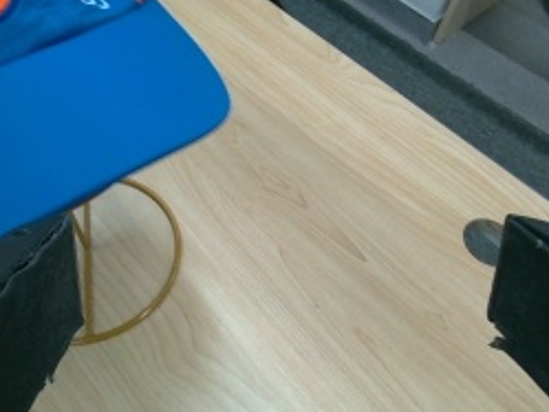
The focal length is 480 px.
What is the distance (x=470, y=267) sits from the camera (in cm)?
43.0

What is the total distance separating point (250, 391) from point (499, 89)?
141.2cm

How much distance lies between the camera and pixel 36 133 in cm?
15.9

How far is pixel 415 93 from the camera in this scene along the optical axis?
4.713ft

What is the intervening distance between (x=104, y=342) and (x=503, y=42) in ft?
5.42

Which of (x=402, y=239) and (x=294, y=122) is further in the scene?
(x=294, y=122)

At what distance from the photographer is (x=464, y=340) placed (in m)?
0.39

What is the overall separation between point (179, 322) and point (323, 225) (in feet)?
0.50

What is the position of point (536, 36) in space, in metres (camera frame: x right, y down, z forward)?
(0.872, -0.567, 1.646)

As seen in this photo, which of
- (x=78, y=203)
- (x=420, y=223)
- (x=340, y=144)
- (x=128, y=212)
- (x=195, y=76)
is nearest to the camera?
(x=78, y=203)

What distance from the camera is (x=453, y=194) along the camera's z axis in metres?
0.47

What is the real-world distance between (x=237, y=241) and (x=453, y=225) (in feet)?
0.66

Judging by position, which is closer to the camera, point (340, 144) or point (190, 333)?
point (190, 333)

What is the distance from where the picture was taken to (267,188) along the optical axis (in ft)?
1.48

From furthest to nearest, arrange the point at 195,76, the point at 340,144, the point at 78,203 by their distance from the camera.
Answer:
the point at 340,144 → the point at 195,76 → the point at 78,203

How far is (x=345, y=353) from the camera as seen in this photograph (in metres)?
0.37

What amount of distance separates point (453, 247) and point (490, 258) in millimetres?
34

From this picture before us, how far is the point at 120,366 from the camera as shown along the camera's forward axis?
1.141 feet

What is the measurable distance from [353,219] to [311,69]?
0.659 feet

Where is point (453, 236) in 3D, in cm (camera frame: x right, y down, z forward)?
(16.1, 2.8, 44.6)

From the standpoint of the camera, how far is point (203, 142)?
47.5 cm

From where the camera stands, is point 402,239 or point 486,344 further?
point 402,239

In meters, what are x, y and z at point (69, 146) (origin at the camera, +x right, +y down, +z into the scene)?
(-0.069, -0.020, 0.156)
